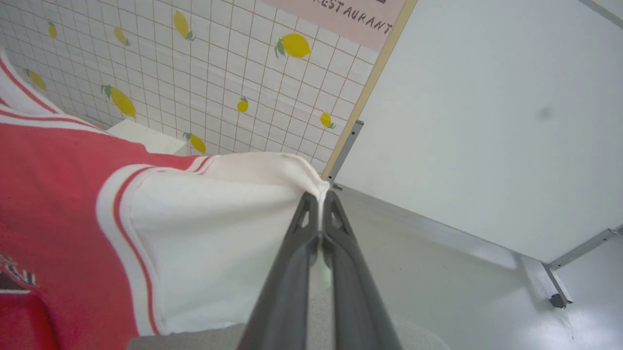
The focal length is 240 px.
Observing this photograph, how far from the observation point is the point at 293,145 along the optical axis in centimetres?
72.7

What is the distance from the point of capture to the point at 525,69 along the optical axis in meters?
0.646

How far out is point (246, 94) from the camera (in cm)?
65.9

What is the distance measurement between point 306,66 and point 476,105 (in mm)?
541

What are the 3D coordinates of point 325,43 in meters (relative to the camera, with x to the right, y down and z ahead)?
(0.034, -0.297, 0.545)

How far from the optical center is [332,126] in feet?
2.183

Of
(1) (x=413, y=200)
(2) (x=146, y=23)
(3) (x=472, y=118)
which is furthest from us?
(1) (x=413, y=200)

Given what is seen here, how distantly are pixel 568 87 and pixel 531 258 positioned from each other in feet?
3.124

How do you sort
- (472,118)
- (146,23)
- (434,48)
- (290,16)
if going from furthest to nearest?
(472,118) > (434,48) > (146,23) > (290,16)

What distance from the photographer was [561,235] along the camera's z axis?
0.965 meters

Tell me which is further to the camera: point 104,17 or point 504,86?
point 504,86

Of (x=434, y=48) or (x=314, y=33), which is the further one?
(x=434, y=48)

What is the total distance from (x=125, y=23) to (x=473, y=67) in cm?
95.0

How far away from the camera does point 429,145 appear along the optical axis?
0.840m

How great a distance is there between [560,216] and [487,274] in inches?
14.46

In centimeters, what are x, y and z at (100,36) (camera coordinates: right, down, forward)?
(-57.9, -37.9, 63.4)

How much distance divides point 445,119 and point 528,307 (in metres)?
0.902

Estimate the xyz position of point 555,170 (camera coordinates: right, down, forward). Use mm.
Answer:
(852, -8, 804)

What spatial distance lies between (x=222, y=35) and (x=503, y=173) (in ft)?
3.313

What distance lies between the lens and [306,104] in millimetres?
642

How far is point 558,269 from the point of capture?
3.499ft

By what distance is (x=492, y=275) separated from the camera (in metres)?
1.037

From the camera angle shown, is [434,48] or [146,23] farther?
[434,48]
